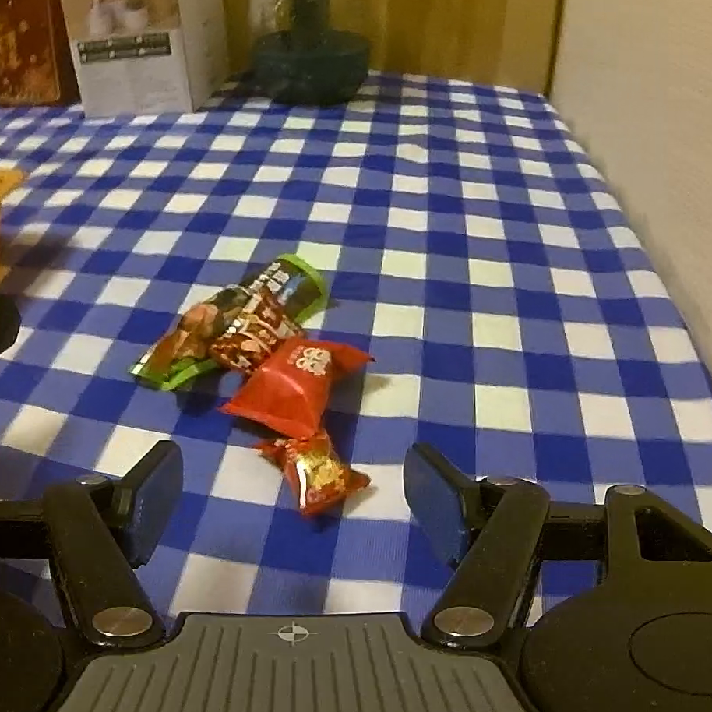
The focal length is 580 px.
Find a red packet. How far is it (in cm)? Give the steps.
Pixel: (283, 395)
Endpoints: (266, 360), (326, 405)
Span in the image = √((326 − 266)² + (405 − 360)²) = 75 px
Physical span ≈ 3.3 cm
Distance from the camera = focal length × physical span ÷ span in the image = 580 × 3.3 ÷ 75 = 25.5 cm
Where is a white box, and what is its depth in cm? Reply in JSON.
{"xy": [144, 8], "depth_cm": 50.9}
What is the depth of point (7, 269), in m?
0.37
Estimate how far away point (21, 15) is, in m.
0.56
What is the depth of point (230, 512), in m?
0.23
